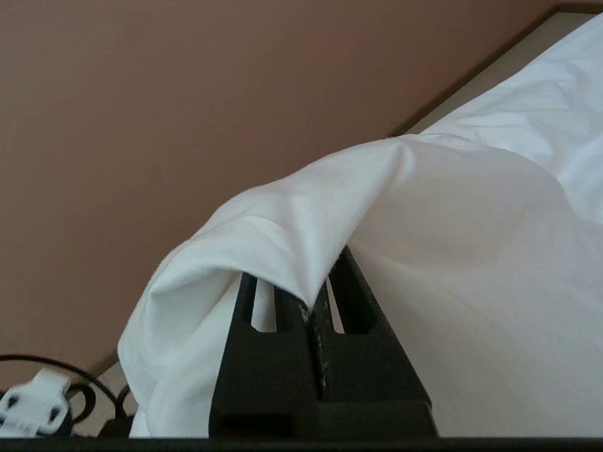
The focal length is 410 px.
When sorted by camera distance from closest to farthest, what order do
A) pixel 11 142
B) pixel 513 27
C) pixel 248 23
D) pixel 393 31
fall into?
pixel 11 142
pixel 248 23
pixel 393 31
pixel 513 27

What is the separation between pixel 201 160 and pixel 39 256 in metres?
0.486

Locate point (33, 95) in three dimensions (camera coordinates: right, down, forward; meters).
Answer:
(-0.576, -0.280, 0.820)

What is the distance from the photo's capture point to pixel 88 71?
869mm

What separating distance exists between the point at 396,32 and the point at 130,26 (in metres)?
0.896

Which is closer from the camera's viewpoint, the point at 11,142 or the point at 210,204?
the point at 11,142

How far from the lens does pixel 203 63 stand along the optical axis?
102.7 cm

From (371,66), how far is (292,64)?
33.4cm

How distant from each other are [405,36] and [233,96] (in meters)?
0.697

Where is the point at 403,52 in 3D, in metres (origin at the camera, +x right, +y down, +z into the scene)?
(0.354, -0.611, 1.466)

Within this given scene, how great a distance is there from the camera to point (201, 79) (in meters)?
1.043

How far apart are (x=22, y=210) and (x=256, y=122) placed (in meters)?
0.661

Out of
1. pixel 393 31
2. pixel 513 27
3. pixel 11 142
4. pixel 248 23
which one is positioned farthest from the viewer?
pixel 513 27

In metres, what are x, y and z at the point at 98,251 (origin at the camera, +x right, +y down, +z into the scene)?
(-0.550, 0.069, 1.050)

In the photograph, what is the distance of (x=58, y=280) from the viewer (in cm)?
101.4

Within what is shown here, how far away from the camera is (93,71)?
0.875 metres

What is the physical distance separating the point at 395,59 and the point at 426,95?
249 mm

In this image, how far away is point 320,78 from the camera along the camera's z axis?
4.206 feet

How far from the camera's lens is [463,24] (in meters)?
1.601

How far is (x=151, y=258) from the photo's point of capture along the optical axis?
1159mm

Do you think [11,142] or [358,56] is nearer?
[11,142]

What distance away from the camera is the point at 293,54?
3.894ft

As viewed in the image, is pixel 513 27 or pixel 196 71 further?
pixel 513 27
